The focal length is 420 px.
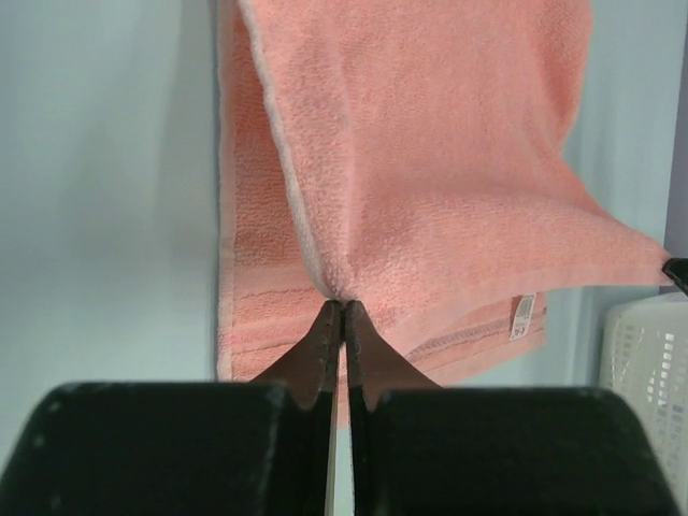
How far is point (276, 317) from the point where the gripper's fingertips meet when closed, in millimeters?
65

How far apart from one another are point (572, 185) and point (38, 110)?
348 millimetres

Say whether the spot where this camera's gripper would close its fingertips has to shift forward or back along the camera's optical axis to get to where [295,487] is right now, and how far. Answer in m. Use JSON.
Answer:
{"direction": "back", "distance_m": 0.102}

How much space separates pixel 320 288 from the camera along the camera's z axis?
0.149m

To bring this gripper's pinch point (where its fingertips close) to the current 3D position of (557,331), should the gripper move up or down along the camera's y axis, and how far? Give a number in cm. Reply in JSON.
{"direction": "down", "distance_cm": 6.0}

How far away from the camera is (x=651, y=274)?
1.067ft

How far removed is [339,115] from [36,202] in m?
0.116

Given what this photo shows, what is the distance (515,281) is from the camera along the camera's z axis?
24.8 cm

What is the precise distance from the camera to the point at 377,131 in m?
0.234

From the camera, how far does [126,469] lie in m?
0.030

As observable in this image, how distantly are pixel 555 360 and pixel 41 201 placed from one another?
46.3 cm

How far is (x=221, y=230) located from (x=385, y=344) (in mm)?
112

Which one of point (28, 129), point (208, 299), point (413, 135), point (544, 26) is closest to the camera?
point (28, 129)

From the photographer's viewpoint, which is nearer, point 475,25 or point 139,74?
point 139,74

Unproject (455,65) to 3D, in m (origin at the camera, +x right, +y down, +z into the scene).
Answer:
(0.070, -0.128, 0.277)

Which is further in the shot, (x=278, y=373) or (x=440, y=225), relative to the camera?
(x=440, y=225)

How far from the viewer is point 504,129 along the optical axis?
30.4cm

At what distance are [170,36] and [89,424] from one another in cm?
18.0

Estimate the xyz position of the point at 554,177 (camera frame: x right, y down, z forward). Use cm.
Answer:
(15.9, -6.3, 32.6)

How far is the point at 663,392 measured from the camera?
458 mm

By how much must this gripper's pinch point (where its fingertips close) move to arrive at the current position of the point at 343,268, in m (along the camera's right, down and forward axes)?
(0.000, -0.014, 0.001)

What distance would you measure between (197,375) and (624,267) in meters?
0.302

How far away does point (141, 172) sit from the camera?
0.166m

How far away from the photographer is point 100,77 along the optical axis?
0.154m

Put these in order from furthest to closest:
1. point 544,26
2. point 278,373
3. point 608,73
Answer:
point 608,73 → point 544,26 → point 278,373

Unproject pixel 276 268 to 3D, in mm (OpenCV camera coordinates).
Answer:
(-35, 4, 201)

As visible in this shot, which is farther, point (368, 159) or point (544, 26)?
point (544, 26)
